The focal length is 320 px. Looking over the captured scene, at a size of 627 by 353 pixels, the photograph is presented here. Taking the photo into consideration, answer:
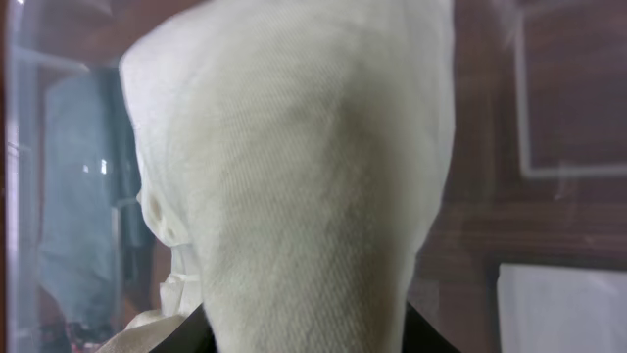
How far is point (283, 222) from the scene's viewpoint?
65 millimetres

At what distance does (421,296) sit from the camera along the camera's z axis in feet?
0.558

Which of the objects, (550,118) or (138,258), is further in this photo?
(138,258)

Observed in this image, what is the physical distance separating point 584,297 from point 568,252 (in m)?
0.019

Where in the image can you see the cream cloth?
[293, 168]

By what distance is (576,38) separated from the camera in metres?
0.136

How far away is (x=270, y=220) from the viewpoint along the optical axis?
6.6 cm

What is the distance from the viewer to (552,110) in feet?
0.461

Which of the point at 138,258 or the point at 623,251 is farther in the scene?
the point at 138,258

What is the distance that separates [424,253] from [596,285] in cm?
7.0

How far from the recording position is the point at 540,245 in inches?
5.60

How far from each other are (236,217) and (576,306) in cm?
15.3

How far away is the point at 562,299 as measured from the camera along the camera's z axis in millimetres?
137

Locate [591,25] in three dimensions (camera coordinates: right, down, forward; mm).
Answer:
(119, -64, 134)

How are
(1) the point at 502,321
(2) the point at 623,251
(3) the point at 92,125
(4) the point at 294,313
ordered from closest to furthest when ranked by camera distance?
(4) the point at 294,313 → (2) the point at 623,251 → (1) the point at 502,321 → (3) the point at 92,125

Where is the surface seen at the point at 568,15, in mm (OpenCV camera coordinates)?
(113, -70, 138)

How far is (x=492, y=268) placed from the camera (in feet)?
0.500

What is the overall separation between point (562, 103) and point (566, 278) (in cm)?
7.7
